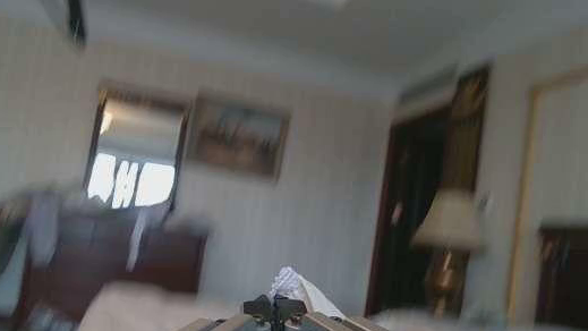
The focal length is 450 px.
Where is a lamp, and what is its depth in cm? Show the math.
Location: (449, 230)
Opposite edges: (437, 191), (460, 306)
Span in pixels = √((460 − 437)² + (306 − 191)²) = 117 px
True span ≈ 70.5 cm
Distance = focal length × true span ÷ span in pixels = 450 × 70.5 ÷ 117 = 271.2 cm
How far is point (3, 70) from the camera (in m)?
3.343
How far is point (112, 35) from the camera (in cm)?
353.3
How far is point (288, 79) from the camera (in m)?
3.879
